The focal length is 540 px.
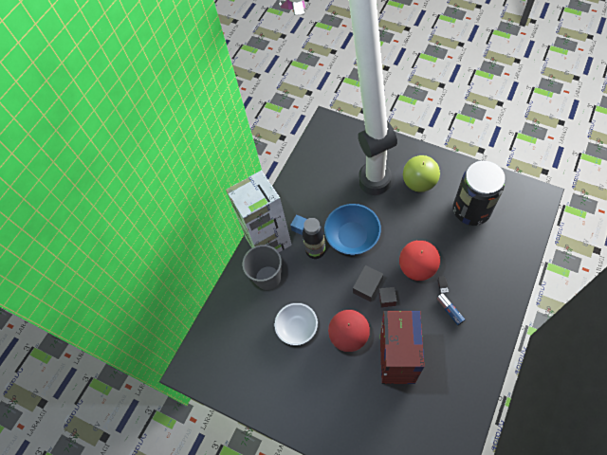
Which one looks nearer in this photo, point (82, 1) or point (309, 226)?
point (82, 1)

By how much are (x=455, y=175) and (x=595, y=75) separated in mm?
1702

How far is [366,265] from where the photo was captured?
1.066 m

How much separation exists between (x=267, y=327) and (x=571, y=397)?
2.388ft

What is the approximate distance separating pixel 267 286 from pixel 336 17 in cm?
203.5

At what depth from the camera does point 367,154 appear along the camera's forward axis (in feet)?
3.434

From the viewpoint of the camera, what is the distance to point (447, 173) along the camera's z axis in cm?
117.9

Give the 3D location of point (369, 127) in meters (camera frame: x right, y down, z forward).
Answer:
(0.122, -0.186, 0.998)

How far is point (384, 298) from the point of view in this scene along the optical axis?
1.035 m

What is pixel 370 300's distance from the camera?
1.055 m

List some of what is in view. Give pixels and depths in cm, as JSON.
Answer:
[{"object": "cup", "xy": [263, 266], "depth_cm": 110.9}, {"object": "battery", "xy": [450, 309], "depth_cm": 102.5}, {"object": "block", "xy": [368, 283], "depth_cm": 104.9}, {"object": "bowl", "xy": [352, 228], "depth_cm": 113.4}]

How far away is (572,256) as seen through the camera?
80.61 inches

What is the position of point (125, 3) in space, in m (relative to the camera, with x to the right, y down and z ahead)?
(-0.301, -0.380, 0.927)

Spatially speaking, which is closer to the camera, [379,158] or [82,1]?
[82,1]

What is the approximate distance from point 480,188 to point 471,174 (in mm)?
32

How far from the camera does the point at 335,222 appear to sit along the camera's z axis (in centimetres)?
113.2

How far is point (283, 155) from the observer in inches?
93.13
